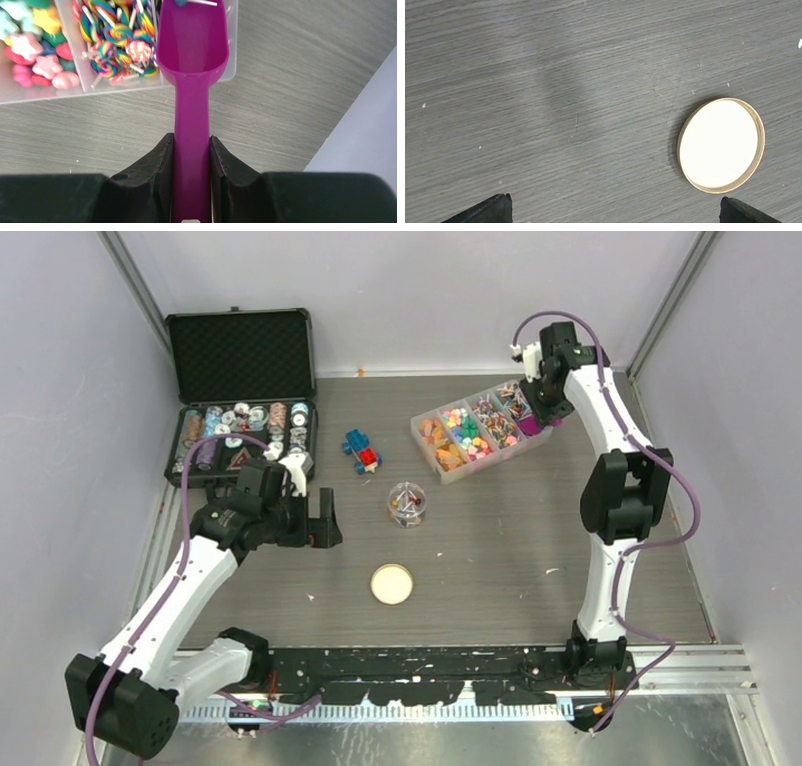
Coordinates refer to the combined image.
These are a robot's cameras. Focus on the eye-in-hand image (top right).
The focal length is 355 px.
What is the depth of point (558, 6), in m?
0.249
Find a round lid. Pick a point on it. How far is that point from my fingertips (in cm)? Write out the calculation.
Where the fingertips would meet: pixel (614, 203), depth ≈ 14.9 cm
Round lid: pixel (721, 145), depth ≈ 31.7 cm
Ahead = object depth − fingertip depth = 31.7 − 14.9 = 16.8 cm
Right of the fingertips ≈ 9.3 cm
Down from the fingertips ≈ -3.1 cm
Distance = √(ahead² + right² + down²) = √(16.8² + 9.3² + (-3.1)²) = 19.5 cm
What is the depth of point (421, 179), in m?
0.250
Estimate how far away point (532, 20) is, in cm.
24.6
